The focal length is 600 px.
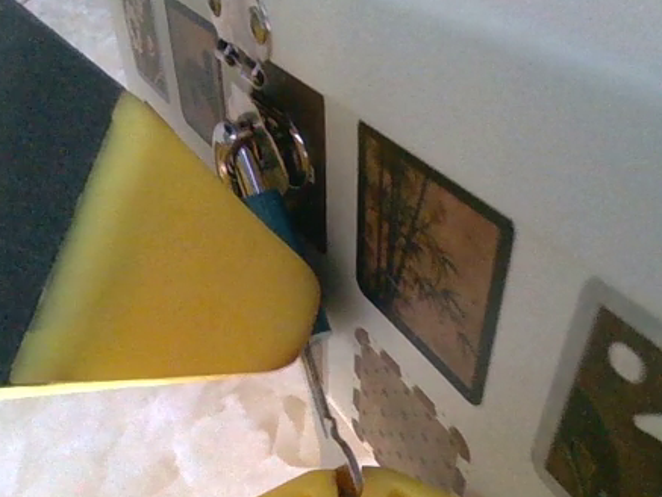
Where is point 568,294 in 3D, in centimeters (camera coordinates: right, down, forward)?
(2.2, 0.4, 5.6)

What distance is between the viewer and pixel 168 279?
0.072m

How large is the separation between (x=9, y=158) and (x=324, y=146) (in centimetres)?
4.0

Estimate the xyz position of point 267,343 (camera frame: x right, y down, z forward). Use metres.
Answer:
(-0.009, 0.013, 0.084)

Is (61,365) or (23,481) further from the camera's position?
(23,481)

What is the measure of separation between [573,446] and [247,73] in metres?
0.075

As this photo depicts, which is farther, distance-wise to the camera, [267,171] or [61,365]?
[267,171]

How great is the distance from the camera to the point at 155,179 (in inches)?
2.76

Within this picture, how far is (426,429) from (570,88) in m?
0.057

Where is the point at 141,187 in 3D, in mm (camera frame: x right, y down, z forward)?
(-22, -7, 69)

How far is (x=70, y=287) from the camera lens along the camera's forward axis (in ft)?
0.213

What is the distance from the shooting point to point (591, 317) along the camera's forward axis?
5.4 cm

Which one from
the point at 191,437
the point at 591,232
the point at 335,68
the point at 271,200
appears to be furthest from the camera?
the point at 191,437

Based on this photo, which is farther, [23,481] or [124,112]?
[23,481]

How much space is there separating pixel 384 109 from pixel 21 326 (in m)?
0.047

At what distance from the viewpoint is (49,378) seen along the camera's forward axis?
63 millimetres

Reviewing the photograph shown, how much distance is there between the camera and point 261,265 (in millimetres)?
83

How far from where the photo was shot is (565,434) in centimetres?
6.2

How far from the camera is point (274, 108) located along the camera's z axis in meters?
0.096

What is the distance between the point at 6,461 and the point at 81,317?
199mm

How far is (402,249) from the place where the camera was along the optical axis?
0.078 metres

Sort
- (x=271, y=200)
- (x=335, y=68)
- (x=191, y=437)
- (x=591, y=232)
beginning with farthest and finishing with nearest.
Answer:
(x=191, y=437), (x=271, y=200), (x=335, y=68), (x=591, y=232)
